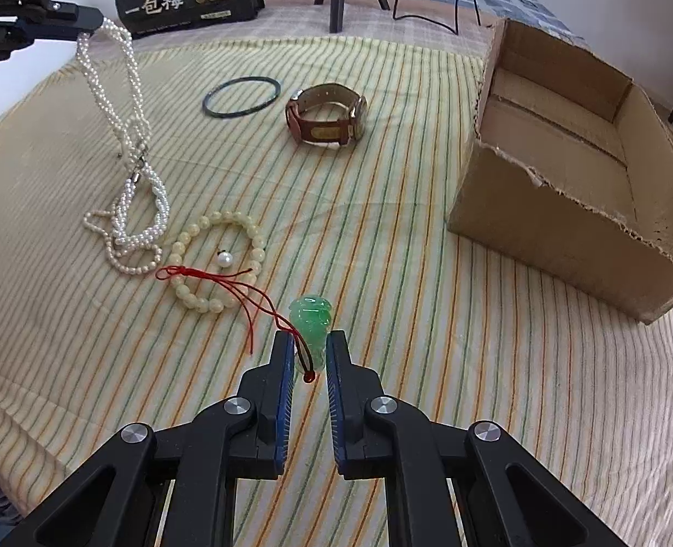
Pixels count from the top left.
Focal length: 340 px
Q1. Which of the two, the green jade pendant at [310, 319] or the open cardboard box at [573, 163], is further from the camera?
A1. The open cardboard box.

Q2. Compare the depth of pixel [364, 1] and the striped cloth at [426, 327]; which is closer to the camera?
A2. The striped cloth at [426, 327].

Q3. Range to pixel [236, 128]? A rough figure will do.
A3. 227 mm.

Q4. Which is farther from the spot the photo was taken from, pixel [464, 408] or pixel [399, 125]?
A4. Pixel [399, 125].

